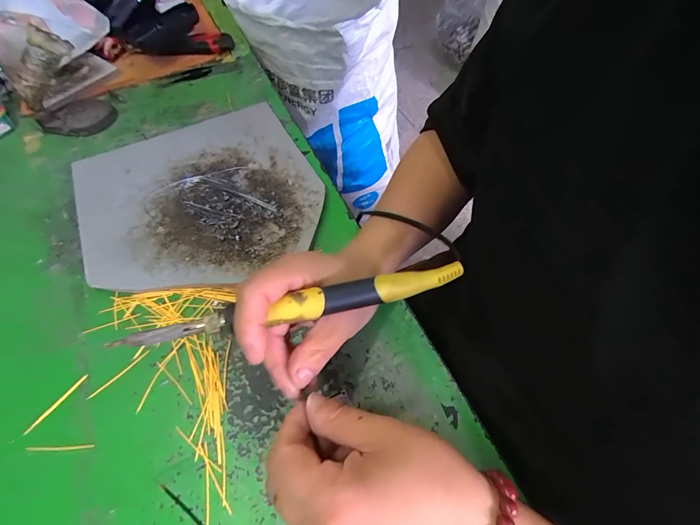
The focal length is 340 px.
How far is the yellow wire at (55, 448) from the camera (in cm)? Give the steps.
Edges: (25, 450), (94, 446)
Actual size ≈ 5.4 cm
Size in the image = √((94 − 25)² + (450 − 446)²) = 69 px
Distance from the camera = focal length × actual size / size in the image = 340 × 5.4 / 69 = 26.6 cm
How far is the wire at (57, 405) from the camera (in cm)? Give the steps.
Edges: (23, 435), (88, 375)
Actual size ≈ 7.4 cm
Size in the image = √((88 − 23)² + (435 − 375)²) = 88 px
Distance from the camera = focal length × actual size / size in the image = 340 × 7.4 / 88 = 28.6 cm
